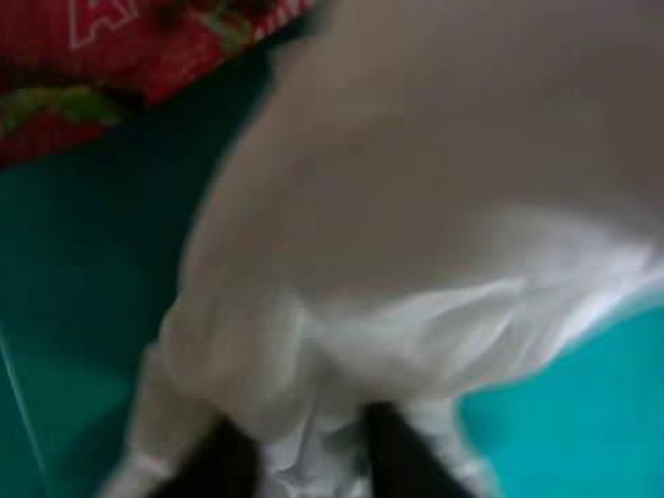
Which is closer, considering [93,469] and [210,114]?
[210,114]

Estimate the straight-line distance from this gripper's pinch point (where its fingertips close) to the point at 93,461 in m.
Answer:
0.053

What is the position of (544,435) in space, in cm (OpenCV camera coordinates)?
(5.2, 4.5, 11.1)

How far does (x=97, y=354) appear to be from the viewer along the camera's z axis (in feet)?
0.290

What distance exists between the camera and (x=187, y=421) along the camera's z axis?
9.0 cm

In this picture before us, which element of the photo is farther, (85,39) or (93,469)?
(93,469)

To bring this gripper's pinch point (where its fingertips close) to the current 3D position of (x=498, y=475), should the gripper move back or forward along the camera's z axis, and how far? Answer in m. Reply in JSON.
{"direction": "forward", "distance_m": 0.021}

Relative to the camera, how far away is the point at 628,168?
3.46 inches

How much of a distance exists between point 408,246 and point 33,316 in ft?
0.238

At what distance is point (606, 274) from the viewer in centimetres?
9.2

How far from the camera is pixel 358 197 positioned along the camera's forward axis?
82mm

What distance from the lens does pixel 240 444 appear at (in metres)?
0.067

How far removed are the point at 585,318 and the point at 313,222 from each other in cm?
6.0

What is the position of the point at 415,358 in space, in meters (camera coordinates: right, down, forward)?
(0.017, 0.022, 0.091)

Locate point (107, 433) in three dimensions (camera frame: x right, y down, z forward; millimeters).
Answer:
(-50, 41, 97)

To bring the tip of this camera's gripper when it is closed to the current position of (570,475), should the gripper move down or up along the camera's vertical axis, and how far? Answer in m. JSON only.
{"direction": "down", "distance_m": 0.025}

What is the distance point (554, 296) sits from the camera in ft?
0.286

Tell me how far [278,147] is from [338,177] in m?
0.012

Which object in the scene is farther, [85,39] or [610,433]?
[610,433]

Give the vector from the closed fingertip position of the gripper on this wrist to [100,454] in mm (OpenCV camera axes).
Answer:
(-49, 13, 5)

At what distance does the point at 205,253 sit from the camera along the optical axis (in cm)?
8.2

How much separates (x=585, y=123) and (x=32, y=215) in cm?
10.2

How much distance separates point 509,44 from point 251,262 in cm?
6.1

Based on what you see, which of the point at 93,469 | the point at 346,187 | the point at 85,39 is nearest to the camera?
the point at 85,39

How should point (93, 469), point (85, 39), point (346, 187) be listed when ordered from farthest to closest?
point (93, 469) > point (346, 187) > point (85, 39)

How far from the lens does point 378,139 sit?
3.13 inches
